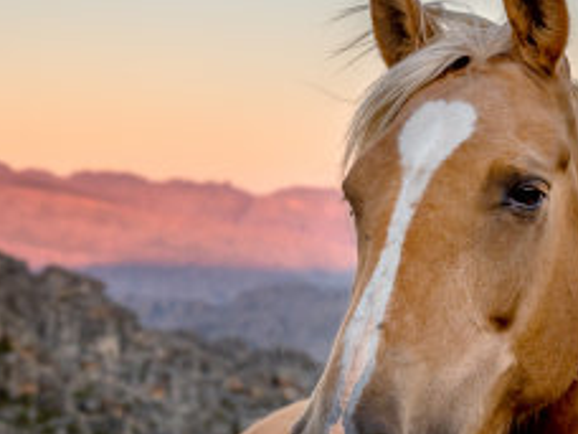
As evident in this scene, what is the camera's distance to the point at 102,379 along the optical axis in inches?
2199

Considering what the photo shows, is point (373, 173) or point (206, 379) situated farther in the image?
point (206, 379)

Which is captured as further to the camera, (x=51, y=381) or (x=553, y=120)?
(x=51, y=381)

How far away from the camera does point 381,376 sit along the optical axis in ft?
6.58

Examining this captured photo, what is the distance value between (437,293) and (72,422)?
147 feet

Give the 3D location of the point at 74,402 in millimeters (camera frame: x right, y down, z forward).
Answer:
(-8824, 7633, 48765)

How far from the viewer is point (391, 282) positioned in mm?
2129

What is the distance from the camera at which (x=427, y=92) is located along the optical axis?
8.00 ft

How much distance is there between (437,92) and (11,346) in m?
52.9

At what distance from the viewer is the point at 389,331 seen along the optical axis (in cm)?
207

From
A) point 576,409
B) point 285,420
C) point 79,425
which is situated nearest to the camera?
point 576,409

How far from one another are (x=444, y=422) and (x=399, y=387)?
0.12m

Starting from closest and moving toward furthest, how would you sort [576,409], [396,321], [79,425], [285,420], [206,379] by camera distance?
[396,321] < [576,409] < [285,420] < [79,425] < [206,379]

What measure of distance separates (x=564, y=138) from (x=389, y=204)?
43 cm

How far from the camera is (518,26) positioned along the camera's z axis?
2501 millimetres

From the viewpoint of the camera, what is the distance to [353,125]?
103 inches

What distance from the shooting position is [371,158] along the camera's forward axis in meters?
2.37

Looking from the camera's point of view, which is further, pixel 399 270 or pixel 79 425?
pixel 79 425

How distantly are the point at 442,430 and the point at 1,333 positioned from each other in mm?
53759

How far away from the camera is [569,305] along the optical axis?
2.35m

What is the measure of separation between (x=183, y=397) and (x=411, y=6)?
178 feet

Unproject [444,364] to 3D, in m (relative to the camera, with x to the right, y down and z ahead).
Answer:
(0.28, 0.26, 2.08)

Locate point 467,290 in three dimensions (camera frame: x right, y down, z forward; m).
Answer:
(0.33, 0.14, 2.17)
